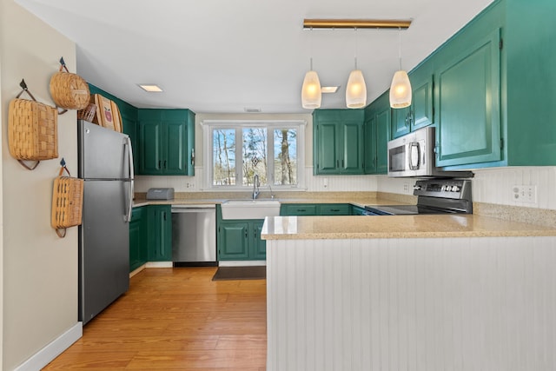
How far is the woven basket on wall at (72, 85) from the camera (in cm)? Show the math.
Edges: (64, 66), (64, 109)
Real size ≈ 29.1 cm
Size in the image = 109 - 66 = 43 px
Focal length ≈ 300 px
Depth = focal length · real size / size in the image = 300 · 29.1 / 43 = 203.0 cm
